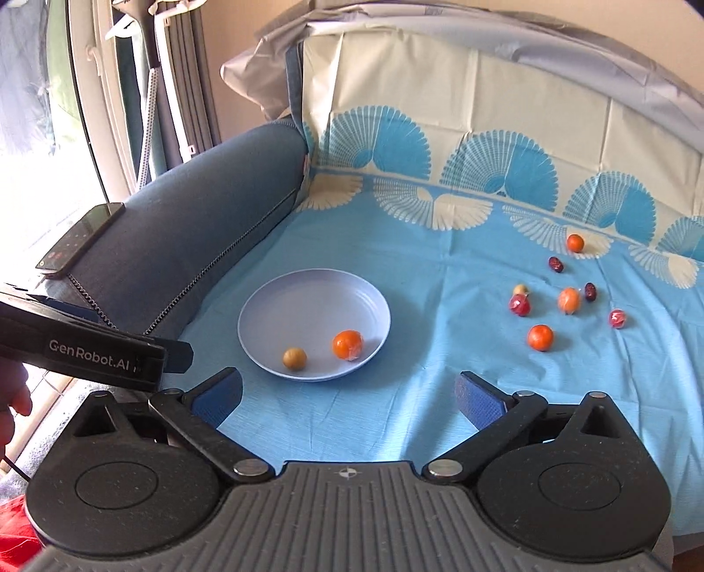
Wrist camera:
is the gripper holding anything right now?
no, it's open and empty
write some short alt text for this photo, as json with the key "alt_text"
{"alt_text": "a black robot gripper over a blue patterned sheet with a pale plate and small round fruits scattered about"}
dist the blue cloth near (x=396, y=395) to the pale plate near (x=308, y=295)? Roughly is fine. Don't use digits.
two hundred millimetres
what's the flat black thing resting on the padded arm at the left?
looks like a phone
